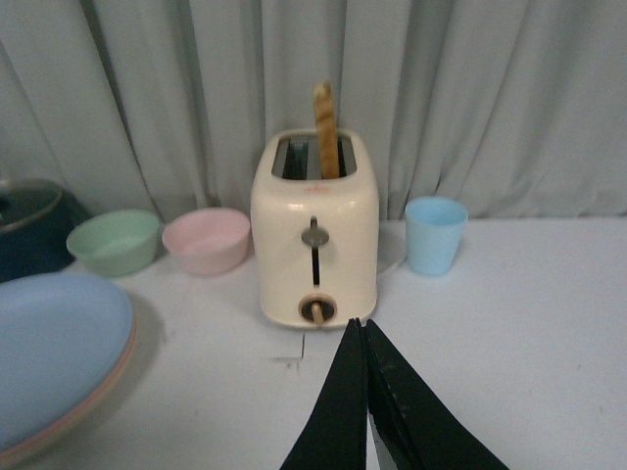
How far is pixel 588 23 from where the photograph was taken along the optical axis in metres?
0.44

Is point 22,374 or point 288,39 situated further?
point 288,39

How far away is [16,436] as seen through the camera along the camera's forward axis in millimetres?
327

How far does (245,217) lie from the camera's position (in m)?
0.56

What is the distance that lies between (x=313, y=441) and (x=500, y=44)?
19.82 inches

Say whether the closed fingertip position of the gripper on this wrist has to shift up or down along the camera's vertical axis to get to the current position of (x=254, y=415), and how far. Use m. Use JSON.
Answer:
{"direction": "down", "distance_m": 0.134}

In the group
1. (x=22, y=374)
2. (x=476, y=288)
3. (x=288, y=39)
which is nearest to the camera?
(x=22, y=374)

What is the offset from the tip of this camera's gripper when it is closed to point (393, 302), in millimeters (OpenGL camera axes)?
(87, -52, -365)

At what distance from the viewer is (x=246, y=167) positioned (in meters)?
0.54

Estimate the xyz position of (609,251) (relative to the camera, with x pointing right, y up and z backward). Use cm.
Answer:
(41.2, -1.6, -53.8)

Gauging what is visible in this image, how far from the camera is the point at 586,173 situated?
0.56m

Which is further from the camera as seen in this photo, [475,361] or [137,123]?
[137,123]

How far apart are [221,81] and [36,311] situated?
1.141 feet

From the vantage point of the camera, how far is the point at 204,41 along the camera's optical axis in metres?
0.44

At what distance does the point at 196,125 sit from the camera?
511mm

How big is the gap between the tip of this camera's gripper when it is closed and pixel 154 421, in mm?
320

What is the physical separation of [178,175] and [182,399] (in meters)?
0.32

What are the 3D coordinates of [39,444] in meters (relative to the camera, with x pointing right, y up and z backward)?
(-0.212, -0.159, -0.300)

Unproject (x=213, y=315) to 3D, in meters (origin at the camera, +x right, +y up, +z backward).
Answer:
(-0.118, -0.089, -0.455)

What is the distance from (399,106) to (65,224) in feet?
1.56

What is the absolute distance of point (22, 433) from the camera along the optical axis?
329 mm

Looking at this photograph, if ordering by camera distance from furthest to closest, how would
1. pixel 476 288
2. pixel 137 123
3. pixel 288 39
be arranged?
1. pixel 137 123
2. pixel 476 288
3. pixel 288 39

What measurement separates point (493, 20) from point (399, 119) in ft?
0.48

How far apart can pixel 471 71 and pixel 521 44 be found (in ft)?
0.20

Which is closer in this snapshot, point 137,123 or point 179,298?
point 179,298

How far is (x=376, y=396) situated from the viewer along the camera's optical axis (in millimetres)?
74

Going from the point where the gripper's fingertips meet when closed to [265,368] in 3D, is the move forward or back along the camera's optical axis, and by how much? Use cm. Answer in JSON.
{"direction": "forward", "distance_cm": 28.7}
